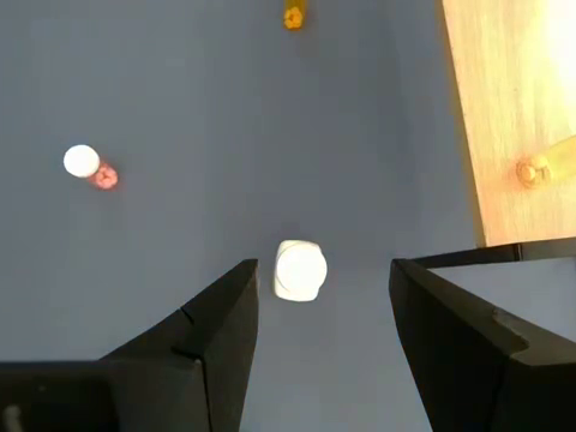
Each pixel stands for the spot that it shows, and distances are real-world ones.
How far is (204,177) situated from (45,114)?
171mm

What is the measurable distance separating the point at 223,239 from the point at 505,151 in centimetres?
25.3

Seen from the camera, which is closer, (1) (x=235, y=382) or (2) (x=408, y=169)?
(1) (x=235, y=382)

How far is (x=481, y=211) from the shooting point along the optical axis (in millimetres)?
257

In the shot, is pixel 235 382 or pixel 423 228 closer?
pixel 235 382

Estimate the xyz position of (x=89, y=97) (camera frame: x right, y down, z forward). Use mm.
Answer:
(-201, -120, 399)

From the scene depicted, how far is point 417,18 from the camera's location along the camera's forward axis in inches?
17.61

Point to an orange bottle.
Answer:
[294,16]

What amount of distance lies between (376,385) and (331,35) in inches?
14.58

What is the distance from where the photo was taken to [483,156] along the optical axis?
0.264 metres

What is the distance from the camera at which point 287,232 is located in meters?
0.391

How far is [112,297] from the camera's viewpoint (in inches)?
14.45

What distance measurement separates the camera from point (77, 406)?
3.5 centimetres

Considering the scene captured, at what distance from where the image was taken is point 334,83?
424 mm

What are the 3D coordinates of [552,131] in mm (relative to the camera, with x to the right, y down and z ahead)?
(188, -60, 272)

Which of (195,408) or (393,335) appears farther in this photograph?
(393,335)

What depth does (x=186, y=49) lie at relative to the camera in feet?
1.369

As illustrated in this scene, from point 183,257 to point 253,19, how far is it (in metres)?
0.268

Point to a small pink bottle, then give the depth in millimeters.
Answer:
[88, 165], 326 millimeters
